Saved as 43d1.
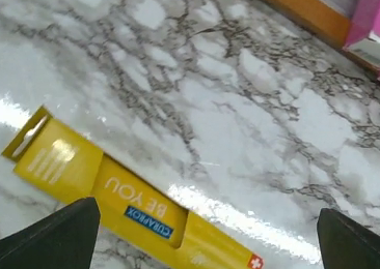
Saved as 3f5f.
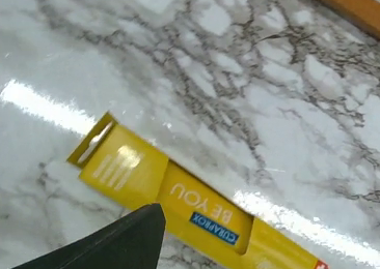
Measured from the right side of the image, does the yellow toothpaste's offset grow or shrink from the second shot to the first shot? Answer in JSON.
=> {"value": "grow"}
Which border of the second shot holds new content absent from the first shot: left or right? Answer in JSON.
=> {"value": "left"}
